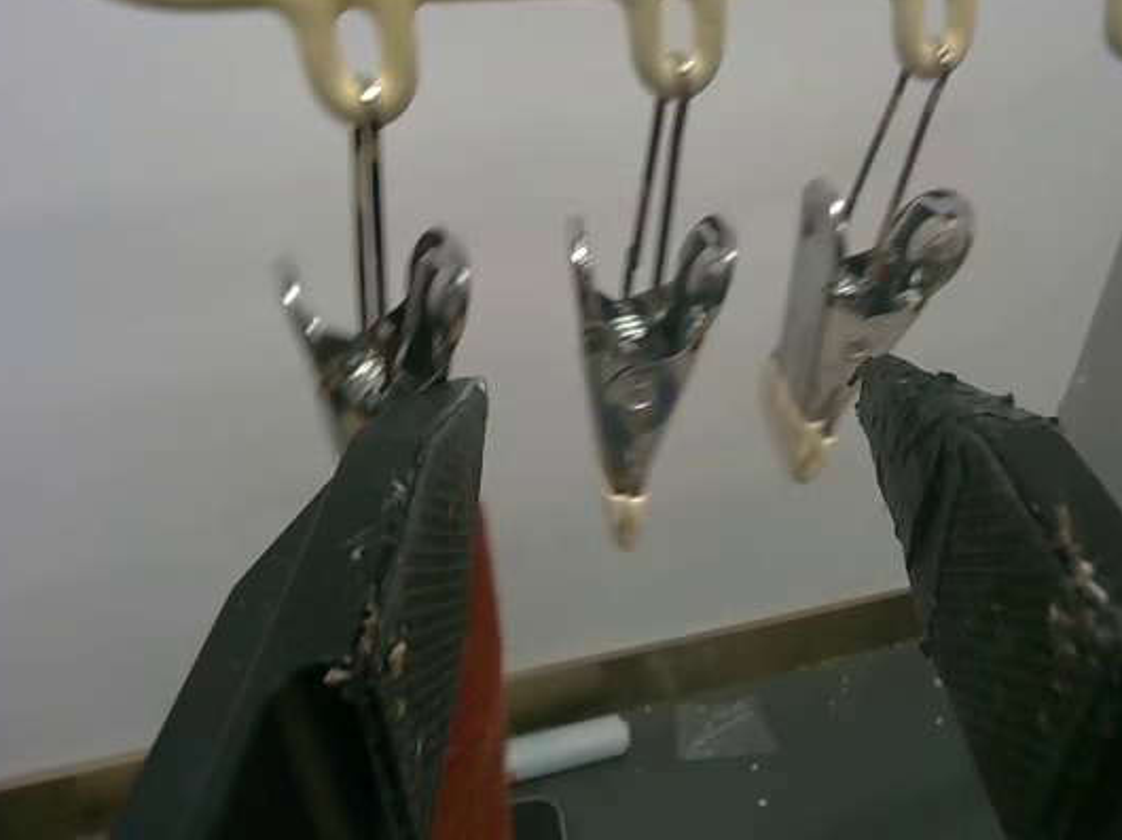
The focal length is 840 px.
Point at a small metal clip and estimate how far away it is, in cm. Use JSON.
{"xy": [640, 337], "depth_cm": 19.0}
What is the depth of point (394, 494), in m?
0.072
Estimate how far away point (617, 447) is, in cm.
21.0
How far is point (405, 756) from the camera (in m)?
0.066
